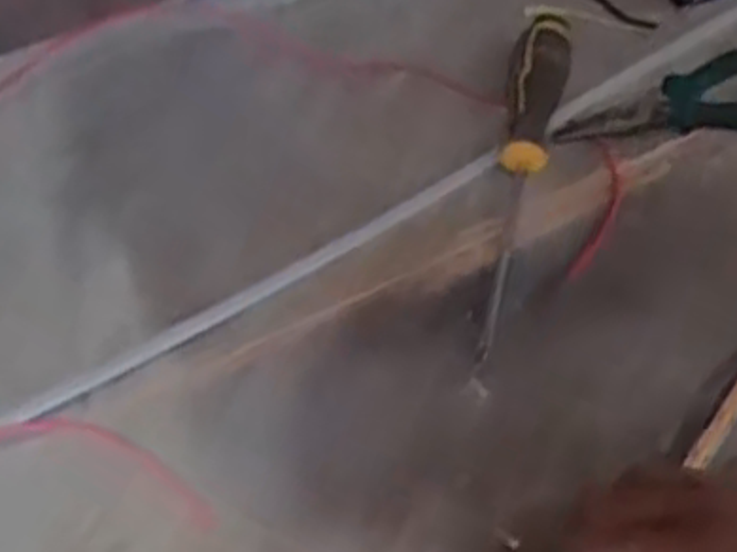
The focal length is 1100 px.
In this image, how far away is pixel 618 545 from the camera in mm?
415

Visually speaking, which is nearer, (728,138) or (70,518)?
(70,518)

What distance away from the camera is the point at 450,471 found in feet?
1.701

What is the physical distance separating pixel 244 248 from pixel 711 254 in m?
0.253

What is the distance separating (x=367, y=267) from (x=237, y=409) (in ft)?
0.343

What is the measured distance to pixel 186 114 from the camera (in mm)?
659

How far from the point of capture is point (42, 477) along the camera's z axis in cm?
53.1

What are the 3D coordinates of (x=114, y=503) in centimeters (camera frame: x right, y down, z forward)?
(-11.6, 10.5, 51.6)

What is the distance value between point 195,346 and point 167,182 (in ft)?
0.387

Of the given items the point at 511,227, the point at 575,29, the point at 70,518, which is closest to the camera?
the point at 70,518

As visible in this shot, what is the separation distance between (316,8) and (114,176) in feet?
0.547

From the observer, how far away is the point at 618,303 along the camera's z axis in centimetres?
56.9

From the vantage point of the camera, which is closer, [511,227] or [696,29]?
[511,227]

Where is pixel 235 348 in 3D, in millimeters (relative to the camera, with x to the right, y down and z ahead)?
(-66, 37, 560)

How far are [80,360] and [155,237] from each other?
0.270 ft

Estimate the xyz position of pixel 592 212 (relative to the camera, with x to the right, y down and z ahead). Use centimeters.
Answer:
(12.2, -3.5, 59.4)

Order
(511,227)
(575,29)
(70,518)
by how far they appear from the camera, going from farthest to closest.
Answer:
(575,29), (511,227), (70,518)

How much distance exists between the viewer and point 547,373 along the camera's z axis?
54.7 centimetres

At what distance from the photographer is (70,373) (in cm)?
57.1

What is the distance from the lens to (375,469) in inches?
20.61

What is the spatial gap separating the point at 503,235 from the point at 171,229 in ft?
0.599

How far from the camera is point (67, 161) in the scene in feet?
2.164
